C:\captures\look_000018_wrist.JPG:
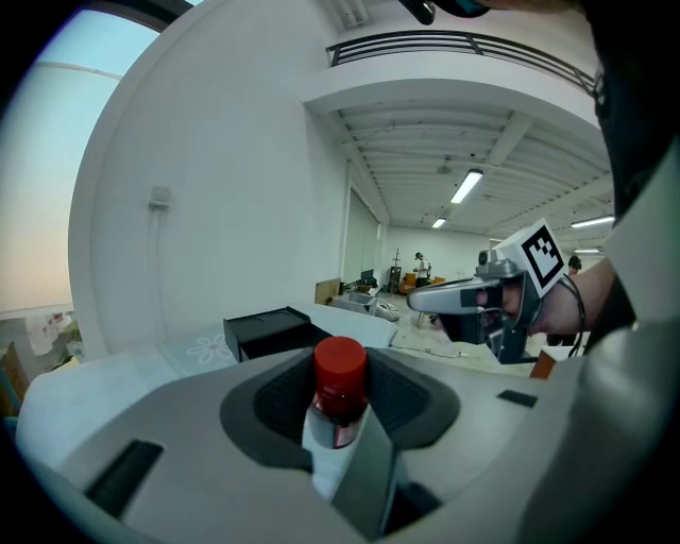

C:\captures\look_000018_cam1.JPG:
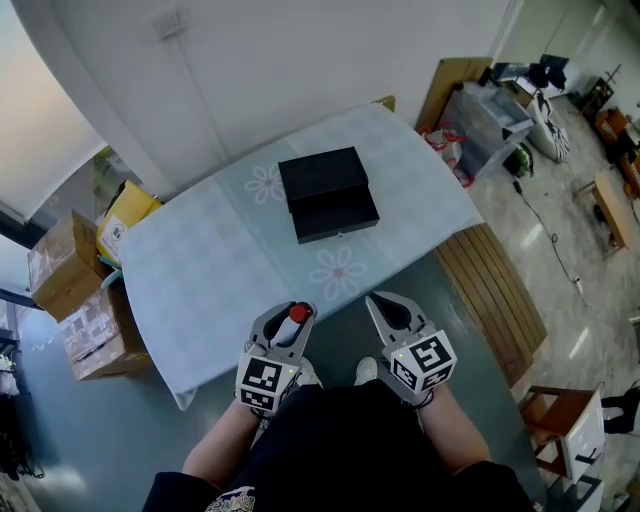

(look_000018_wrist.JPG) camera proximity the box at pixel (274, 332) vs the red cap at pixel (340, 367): The red cap.
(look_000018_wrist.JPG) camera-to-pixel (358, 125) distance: 1.5 metres.
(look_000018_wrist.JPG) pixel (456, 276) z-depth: 4.3 metres.
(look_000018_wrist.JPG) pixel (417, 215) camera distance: 4.2 metres.
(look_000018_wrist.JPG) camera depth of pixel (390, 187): 2.9 metres.
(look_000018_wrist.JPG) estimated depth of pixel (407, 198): 3.3 metres.
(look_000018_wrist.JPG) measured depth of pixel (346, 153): 1.8 metres.
